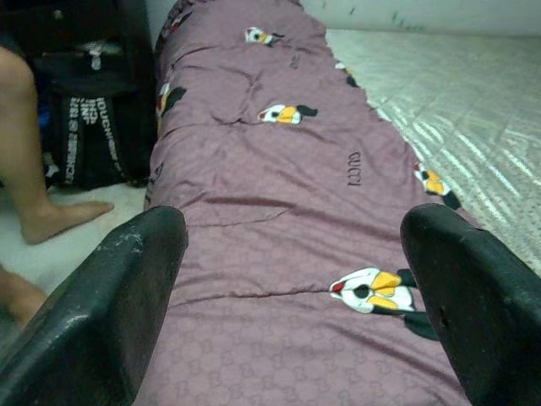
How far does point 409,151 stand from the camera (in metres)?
0.692

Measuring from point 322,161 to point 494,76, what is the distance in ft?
2.913

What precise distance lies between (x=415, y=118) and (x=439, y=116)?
0.245 feet

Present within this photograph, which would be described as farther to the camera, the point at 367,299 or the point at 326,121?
the point at 326,121

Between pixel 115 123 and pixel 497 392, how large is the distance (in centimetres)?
114.3

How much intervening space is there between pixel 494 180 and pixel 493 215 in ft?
0.382

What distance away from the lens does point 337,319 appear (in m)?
0.389

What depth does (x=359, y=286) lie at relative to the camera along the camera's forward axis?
17.10 inches

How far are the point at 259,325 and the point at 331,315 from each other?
0.272 feet

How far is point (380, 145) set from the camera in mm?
699

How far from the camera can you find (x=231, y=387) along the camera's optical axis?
0.353m

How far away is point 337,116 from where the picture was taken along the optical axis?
2.555ft

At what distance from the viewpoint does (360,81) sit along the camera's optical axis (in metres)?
1.005

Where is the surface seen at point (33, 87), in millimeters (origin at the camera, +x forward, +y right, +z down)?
(774, -543, -262)

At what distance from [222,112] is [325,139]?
24.2 centimetres

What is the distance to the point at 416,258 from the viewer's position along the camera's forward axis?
94 millimetres

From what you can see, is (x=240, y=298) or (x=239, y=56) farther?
(x=239, y=56)

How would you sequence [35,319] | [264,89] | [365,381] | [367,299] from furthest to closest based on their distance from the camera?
[264,89]
[367,299]
[365,381]
[35,319]

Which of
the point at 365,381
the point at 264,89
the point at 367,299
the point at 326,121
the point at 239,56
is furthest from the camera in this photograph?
the point at 239,56

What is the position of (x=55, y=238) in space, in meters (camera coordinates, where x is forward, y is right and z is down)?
(1.012, -0.645, 0.103)

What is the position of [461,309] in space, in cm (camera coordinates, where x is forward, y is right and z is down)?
(7.3, 4.0, 2.2)

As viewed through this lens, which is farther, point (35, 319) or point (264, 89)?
point (264, 89)

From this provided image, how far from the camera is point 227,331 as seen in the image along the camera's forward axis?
1.286 ft
